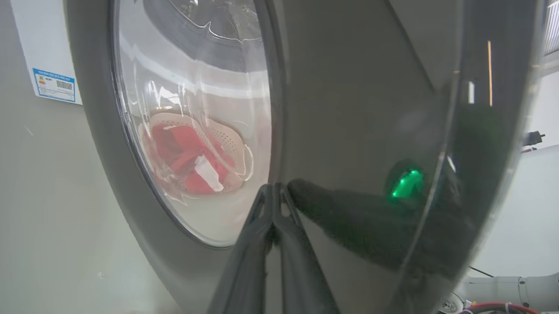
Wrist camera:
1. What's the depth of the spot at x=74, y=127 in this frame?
20.7 in.
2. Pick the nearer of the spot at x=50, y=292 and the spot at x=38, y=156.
The spot at x=50, y=292.
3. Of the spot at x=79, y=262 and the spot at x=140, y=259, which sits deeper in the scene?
The spot at x=140, y=259.
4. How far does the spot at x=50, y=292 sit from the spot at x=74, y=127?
14.8 in.
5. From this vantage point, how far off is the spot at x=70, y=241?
18.2 in.
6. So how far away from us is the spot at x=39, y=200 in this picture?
17.8 in.
